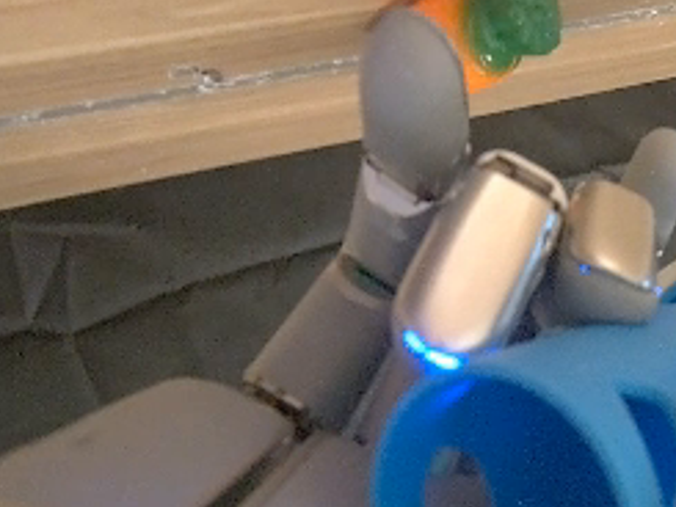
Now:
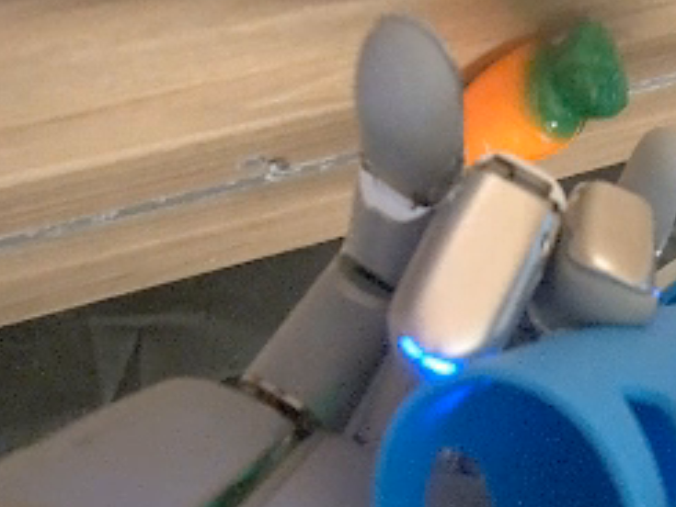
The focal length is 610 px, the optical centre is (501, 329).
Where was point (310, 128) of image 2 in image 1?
[246, 41]
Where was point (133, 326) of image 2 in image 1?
[57, 235]
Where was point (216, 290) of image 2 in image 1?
[149, 202]
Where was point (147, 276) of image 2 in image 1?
[74, 183]
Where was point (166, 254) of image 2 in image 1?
[95, 161]
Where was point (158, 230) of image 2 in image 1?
[86, 135]
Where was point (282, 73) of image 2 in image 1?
out of view
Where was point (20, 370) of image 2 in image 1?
out of view
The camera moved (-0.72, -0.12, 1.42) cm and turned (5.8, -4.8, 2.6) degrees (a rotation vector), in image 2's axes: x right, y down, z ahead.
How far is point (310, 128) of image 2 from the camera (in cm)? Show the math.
Same point in image 1: (246, 41)
Lens distortion: small, but non-square pixels can throw off triangulation
Depth ≈ 24.0 cm
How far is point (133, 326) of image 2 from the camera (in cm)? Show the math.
Same point in image 1: (57, 235)
Lens distortion: small, but non-square pixels can throw off triangulation
Depth ≈ 50.6 cm
